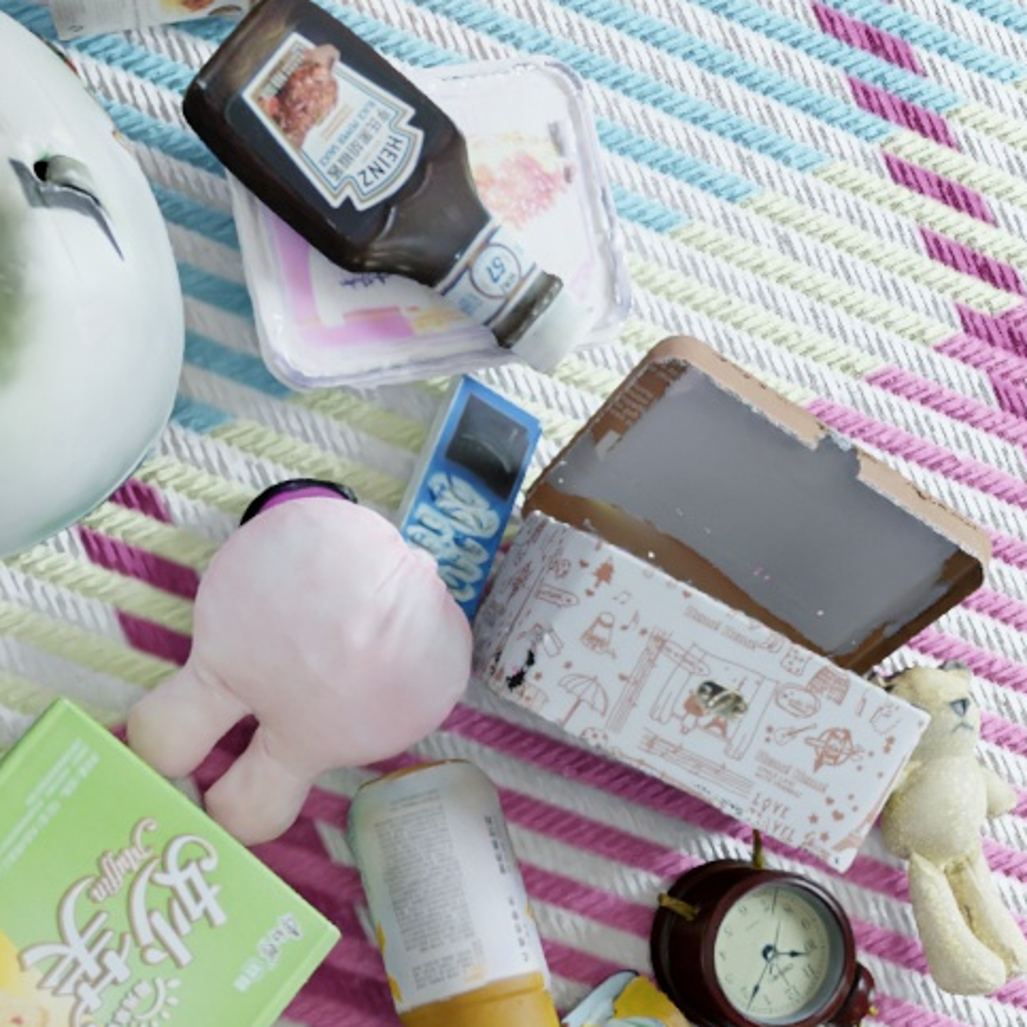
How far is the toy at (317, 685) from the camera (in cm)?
83.9
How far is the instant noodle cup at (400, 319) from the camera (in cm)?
88.7
